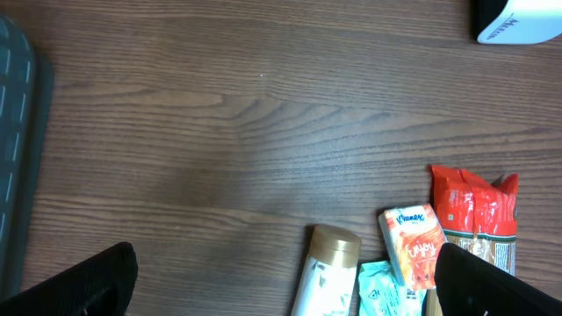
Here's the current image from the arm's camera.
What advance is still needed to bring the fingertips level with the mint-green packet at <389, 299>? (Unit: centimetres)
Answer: 11.9 centimetres
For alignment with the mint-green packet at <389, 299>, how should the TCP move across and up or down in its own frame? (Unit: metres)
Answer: Right by 0.107 metres and down by 0.175 metres
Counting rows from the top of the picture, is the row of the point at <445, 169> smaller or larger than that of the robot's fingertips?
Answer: Smaller
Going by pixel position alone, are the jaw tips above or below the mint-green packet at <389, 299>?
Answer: Above
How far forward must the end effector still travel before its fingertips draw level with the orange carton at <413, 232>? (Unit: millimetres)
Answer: 149 millimetres
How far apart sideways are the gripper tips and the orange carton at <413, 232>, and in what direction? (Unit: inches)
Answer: Right by 5.1 inches
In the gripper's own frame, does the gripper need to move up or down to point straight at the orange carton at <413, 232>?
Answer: Down
